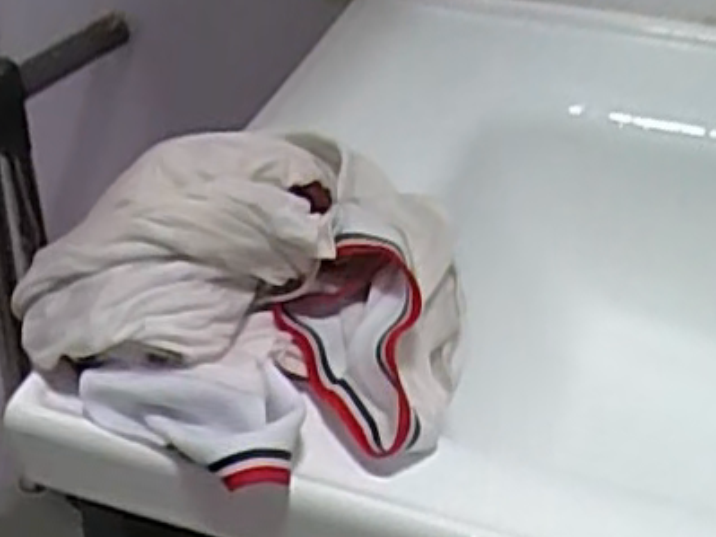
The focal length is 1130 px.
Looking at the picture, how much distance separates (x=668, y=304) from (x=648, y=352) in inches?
1.22

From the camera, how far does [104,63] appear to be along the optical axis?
82.2 centimetres

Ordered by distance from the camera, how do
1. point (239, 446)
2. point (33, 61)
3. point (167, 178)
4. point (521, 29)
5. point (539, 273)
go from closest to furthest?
point (239, 446)
point (167, 178)
point (539, 273)
point (521, 29)
point (33, 61)

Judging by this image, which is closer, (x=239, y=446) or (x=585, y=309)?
(x=239, y=446)

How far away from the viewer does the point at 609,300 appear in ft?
2.159

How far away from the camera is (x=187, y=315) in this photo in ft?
1.323

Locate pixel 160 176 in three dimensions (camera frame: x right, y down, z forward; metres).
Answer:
(-0.072, -0.034, 0.411)

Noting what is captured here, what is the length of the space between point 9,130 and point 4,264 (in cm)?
12.0

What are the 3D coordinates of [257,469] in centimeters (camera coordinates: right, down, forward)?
(-3.4, 6.7, 37.7)

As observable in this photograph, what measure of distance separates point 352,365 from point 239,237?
0.065 meters

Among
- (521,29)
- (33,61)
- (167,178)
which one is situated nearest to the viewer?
(167,178)

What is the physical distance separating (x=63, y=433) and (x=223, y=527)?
70mm

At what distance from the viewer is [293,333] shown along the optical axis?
0.436 metres

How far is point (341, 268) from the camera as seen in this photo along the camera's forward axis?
1.445 ft

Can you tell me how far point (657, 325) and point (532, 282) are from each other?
0.261ft

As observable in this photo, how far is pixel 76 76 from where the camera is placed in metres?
0.866

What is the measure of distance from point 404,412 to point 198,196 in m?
0.107

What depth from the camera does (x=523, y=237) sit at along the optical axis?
644mm

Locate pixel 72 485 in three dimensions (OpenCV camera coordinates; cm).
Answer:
(-11.0, 8.3, 42.8)

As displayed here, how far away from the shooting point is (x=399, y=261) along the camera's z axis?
428 mm

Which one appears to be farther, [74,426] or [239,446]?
[74,426]

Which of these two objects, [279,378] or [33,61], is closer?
[279,378]

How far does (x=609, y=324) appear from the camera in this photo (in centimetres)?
65.8
